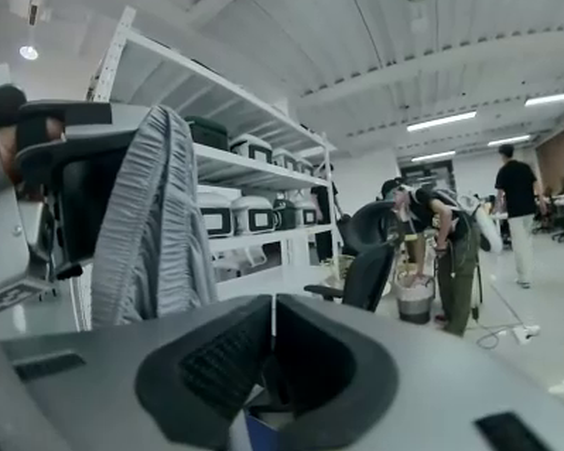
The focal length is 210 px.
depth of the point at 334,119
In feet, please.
11.4 feet
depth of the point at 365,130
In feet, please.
13.2 feet
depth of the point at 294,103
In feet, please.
9.1 feet
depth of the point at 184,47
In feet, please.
4.4 feet
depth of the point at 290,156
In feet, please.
5.5 feet
